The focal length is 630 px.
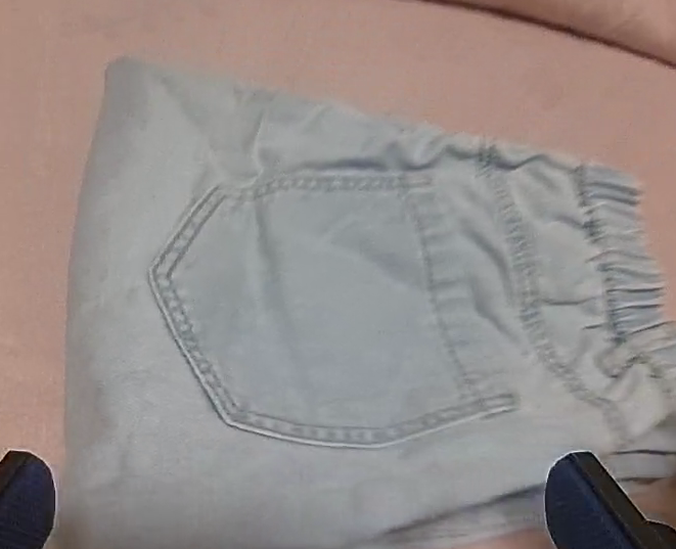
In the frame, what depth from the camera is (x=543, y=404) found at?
0.673ft

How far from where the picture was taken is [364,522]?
17.1 centimetres

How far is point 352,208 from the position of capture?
0.806 ft

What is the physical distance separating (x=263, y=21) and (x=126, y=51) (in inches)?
3.52

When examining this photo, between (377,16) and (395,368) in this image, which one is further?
(377,16)

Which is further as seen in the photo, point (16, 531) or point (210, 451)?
point (210, 451)

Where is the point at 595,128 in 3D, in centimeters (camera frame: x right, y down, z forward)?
(16.4, -9.2, 37.0)

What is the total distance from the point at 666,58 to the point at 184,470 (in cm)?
50.3

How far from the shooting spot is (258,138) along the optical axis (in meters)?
0.262

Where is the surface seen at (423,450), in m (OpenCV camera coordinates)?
(0.027, 0.054, 0.188)

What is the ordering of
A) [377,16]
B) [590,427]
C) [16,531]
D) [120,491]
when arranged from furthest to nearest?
[377,16]
[590,427]
[120,491]
[16,531]

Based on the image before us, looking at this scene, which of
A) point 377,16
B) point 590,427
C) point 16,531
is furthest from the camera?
point 377,16

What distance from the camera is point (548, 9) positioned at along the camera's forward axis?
1.424ft

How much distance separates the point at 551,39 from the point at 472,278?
0.302 m

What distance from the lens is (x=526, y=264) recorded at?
0.228 m

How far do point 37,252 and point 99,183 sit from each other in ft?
0.117

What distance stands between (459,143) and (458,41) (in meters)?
0.154

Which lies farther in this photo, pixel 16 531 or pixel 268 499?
pixel 268 499

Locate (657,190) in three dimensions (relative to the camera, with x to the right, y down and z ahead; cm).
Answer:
(19.1, -5.0, 34.3)

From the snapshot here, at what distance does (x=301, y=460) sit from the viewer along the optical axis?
178 millimetres

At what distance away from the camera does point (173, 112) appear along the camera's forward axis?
0.854 ft

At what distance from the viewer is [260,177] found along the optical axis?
0.249 meters

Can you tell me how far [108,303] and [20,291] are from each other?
0.138 ft
